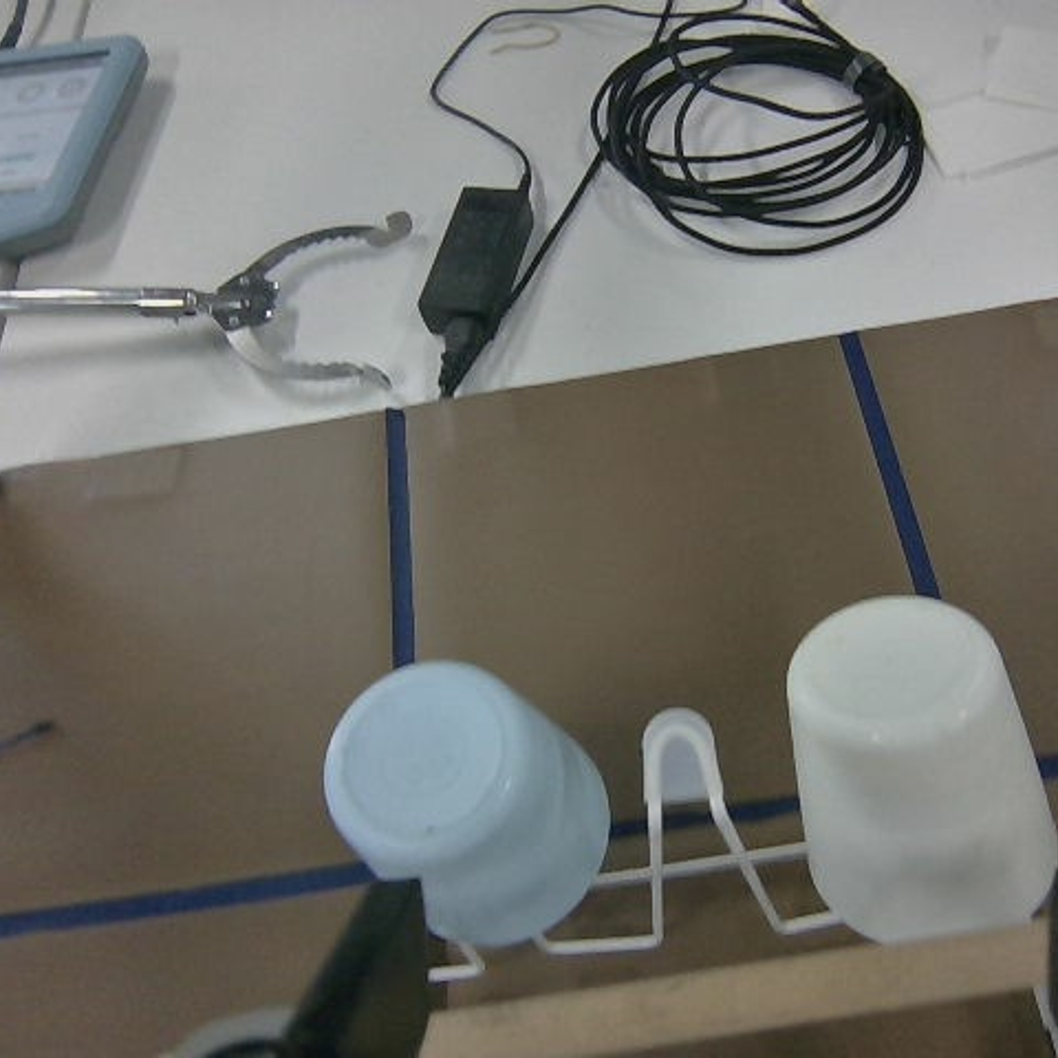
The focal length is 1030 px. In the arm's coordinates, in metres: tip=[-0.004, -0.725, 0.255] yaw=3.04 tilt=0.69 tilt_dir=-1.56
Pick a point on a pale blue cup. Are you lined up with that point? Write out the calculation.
Pale blue cup: pixel (459, 792)
Spot straight below the gripper: (749, 984)
Offset right in the picture ≈ -0.074 m
Offset up in the picture ≈ 0.052 m
Picture right, in the arm's axes = (cos(yaw), sin(yaw)) = (cos(3.04), sin(3.04)) = (-0.995, 0.101)
Picture up, in the arm's axes = (-sin(yaw), cos(yaw)) = (-0.101, -0.995)
Move = offset right · picture right + offset up · picture up = -0.074 · (-0.995, 0.101) + 0.052 · (-0.101, -0.995) = (0.068, -0.059) m
New position = tip + move = (-0.004, -0.725) + (0.068, -0.059) = (0.064, -0.784) m
Distance to move = √(0.068² + (-0.059)²) = 0.090 m
Lined up (within 0.02 m)? 0.090 ≥ 0.02, so no
